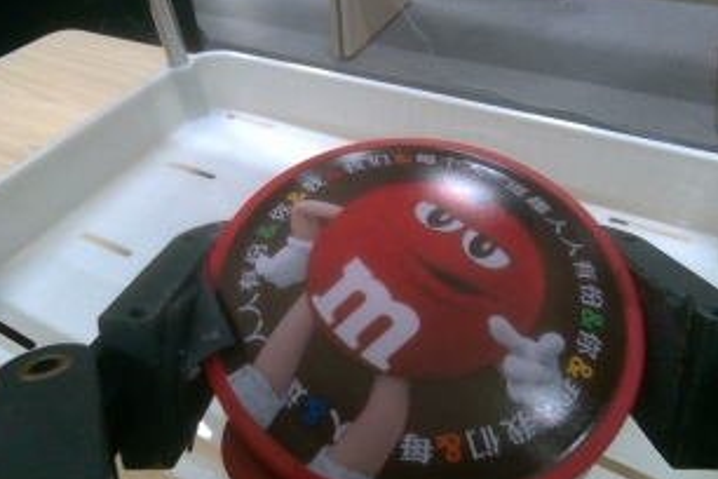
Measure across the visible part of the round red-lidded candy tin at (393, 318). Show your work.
Physical size ≈ 6.1 cm
Endpoints: (228, 318), (639, 318)
Apparent size = 639 − 228 = 411 px
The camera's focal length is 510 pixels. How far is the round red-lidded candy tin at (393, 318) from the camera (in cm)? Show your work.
Depth = focal length × physical size ÷ apparent size = 510 × 6.1 ÷ 411 = 7.6 cm
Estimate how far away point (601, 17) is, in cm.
205.3
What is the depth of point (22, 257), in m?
0.25
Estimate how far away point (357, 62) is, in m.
1.87
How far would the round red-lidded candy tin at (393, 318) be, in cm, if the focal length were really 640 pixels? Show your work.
Depth = focal length × physical size ÷ apparent size = 640 × 6.1 ÷ 411 = 9.5 cm
